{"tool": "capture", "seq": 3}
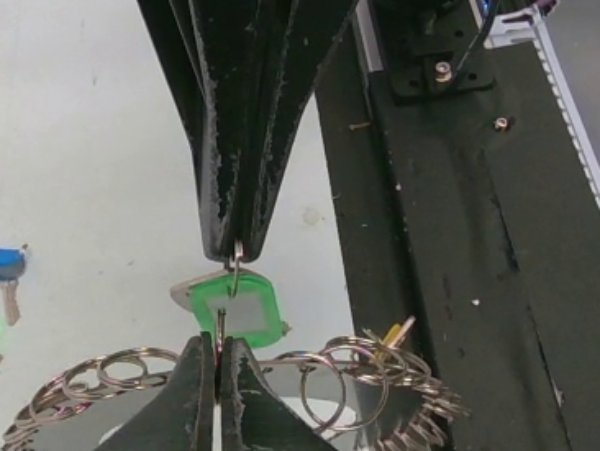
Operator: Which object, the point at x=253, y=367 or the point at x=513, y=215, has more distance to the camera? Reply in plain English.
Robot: It would be the point at x=513, y=215.
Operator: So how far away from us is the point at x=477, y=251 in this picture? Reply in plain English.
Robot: Maybe 16.1 inches.
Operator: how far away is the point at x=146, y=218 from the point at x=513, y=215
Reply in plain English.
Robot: That's roughly 9.3 inches.
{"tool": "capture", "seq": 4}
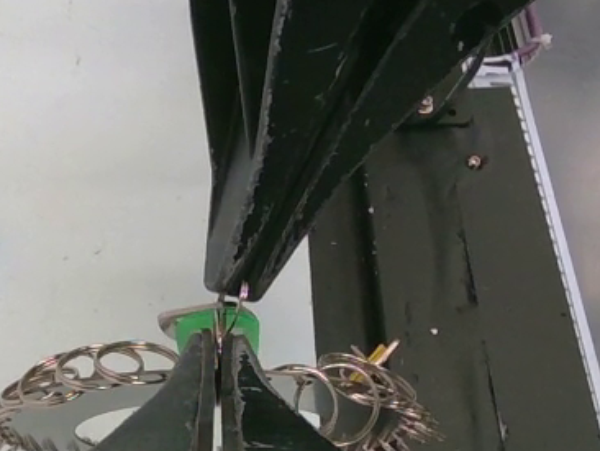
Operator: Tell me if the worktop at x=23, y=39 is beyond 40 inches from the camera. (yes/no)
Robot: no
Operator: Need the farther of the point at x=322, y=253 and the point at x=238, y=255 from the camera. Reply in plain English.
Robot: Probably the point at x=322, y=253.
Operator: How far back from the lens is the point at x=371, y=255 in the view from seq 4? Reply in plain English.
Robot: I'd estimate 16.8 inches.
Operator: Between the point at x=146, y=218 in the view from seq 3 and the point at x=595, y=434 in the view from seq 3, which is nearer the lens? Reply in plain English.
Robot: The point at x=595, y=434 in the view from seq 3 is in front.
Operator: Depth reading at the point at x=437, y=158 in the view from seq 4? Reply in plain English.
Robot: 18.3 inches from the camera.
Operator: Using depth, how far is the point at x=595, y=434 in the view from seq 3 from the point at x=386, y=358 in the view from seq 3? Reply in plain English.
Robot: Just about 9.0 inches.
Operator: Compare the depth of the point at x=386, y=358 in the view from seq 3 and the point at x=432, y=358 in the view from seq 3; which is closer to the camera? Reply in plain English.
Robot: The point at x=386, y=358 in the view from seq 3, by the look of it.
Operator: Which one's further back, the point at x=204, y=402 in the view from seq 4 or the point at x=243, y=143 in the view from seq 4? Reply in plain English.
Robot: That would be the point at x=243, y=143 in the view from seq 4.
